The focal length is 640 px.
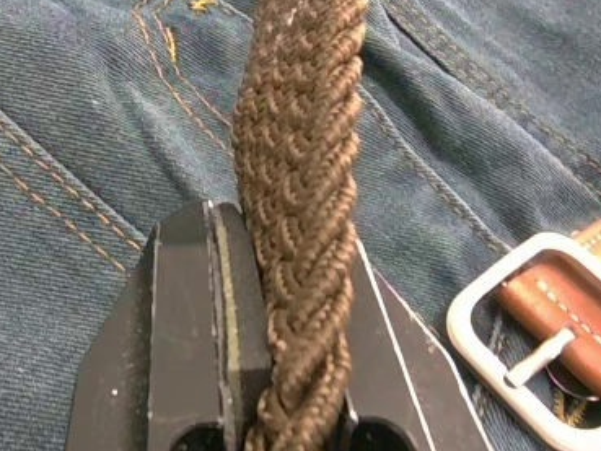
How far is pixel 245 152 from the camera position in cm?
7.7

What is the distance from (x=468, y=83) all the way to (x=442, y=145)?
0.091 feet

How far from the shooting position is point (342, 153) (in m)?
0.066

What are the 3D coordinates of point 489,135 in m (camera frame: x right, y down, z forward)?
(0.048, -0.023, 0.170)

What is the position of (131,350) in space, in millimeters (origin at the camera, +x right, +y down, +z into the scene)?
(-17, 12, 62)

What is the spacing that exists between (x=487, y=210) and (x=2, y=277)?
0.112 meters

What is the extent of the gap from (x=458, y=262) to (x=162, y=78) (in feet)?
0.266

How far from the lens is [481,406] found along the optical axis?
13.5cm

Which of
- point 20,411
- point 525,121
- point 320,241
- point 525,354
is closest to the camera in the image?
point 320,241

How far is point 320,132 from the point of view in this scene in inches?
2.62

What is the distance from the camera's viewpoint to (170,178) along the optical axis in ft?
0.444

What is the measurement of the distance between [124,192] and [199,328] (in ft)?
0.250

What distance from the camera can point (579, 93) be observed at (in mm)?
200

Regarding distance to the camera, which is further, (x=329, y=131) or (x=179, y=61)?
(x=179, y=61)

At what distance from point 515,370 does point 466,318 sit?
0.045 feet

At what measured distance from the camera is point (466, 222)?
15.8cm

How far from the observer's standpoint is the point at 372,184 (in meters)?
0.155

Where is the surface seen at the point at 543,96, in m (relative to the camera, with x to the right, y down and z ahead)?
(0.070, -0.038, 0.195)

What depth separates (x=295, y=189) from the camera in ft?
0.222

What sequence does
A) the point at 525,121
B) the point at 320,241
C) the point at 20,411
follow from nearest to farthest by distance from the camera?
1. the point at 320,241
2. the point at 20,411
3. the point at 525,121

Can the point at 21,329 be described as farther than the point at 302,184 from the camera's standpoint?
Yes

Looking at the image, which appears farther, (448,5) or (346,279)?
(448,5)
